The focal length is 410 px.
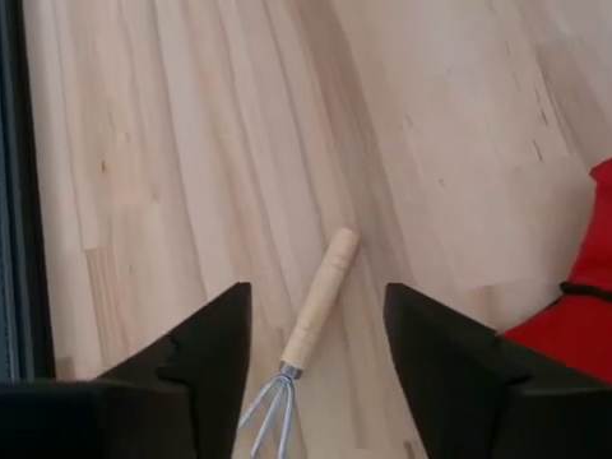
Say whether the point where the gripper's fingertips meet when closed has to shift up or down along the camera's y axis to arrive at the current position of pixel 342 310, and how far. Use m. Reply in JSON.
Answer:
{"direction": "down", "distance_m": 0.032}

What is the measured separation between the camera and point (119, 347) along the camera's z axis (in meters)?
0.293

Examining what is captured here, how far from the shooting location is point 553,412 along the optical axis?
5.0 cm

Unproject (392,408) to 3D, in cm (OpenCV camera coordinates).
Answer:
(5.2, 10.9, 25.1)

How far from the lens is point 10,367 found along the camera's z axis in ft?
0.960

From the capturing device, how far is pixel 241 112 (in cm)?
30.7

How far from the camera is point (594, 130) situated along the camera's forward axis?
0.257m

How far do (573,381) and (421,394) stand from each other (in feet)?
0.105

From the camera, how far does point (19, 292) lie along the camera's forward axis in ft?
0.992

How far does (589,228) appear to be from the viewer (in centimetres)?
22.2

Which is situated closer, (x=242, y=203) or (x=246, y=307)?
(x=246, y=307)

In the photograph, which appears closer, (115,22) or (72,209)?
(72,209)

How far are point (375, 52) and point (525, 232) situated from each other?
15.6 centimetres

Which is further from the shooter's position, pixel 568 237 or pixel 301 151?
pixel 301 151

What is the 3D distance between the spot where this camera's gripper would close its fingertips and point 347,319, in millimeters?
162

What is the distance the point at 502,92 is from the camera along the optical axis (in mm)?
271

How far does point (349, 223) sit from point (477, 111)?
0.109 m

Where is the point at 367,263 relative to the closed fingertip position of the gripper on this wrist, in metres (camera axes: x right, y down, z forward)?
(0.035, 0.002, 0.160)

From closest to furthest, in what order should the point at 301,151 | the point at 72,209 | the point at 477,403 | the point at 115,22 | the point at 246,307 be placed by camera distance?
1. the point at 477,403
2. the point at 246,307
3. the point at 301,151
4. the point at 72,209
5. the point at 115,22

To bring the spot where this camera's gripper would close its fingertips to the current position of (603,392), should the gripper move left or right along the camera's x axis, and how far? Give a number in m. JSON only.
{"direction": "right", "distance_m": 0.026}

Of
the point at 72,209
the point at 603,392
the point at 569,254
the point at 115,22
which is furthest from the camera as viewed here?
the point at 115,22

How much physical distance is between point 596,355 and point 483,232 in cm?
8.9

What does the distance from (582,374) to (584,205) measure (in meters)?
0.226

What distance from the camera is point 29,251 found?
31.3 cm

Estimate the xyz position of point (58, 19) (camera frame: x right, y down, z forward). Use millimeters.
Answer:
(-226, -191, 362)

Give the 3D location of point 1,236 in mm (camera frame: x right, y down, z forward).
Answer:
(-246, 6, 318)

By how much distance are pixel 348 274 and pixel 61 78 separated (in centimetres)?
30.2
